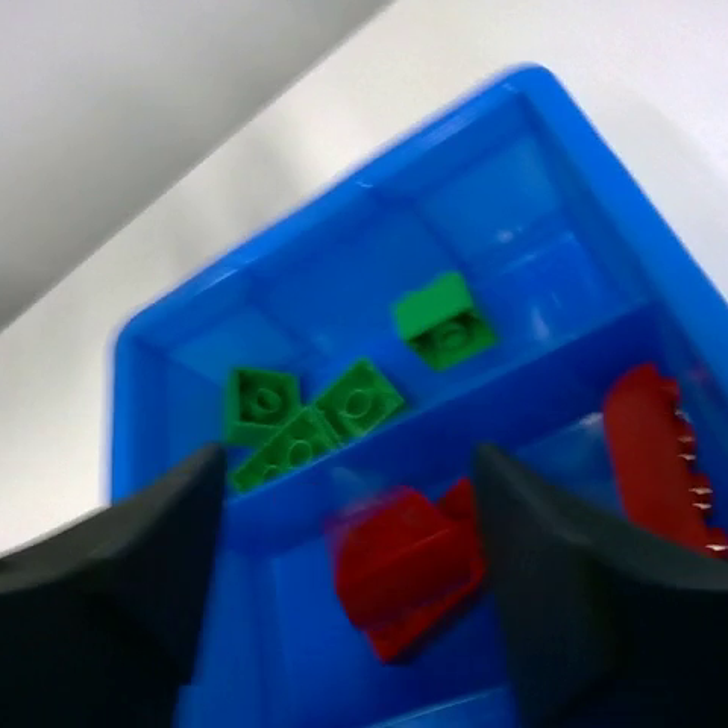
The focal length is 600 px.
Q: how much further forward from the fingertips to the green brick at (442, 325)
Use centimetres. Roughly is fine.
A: 9 centimetres
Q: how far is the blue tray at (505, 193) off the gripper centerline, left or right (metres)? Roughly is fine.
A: Right: 0.06 metres
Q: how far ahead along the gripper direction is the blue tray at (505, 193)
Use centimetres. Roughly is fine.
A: 12 centimetres
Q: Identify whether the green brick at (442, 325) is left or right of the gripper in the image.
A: Right
